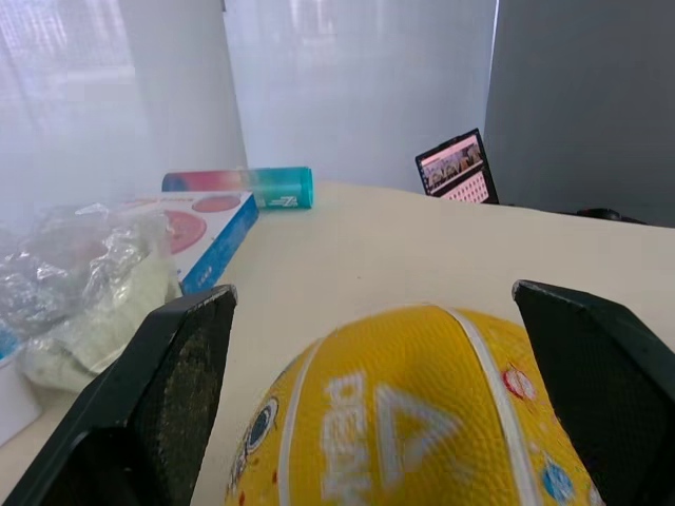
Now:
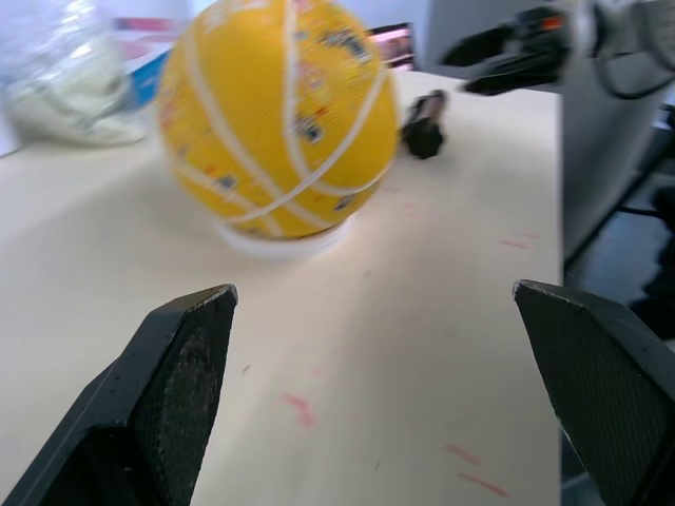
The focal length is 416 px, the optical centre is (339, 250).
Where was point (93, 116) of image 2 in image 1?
hidden
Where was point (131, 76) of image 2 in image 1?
[183, 282]
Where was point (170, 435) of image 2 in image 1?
on the gripper
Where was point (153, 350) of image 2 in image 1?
on the gripper
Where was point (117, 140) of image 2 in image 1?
hidden
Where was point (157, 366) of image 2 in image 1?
on the gripper
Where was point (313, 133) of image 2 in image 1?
out of view
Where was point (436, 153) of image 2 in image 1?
hidden
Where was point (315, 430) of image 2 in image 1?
out of view
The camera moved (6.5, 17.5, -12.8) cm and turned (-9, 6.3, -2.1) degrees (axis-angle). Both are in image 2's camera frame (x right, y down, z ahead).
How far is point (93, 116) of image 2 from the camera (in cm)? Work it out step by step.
Same point in image 1: hidden, so can't triangulate
Depth ≈ 41.3 cm
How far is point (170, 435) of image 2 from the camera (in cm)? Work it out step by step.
Same point in image 1: it moves with the camera, so can't triangulate
Depth ≈ 6.4 cm
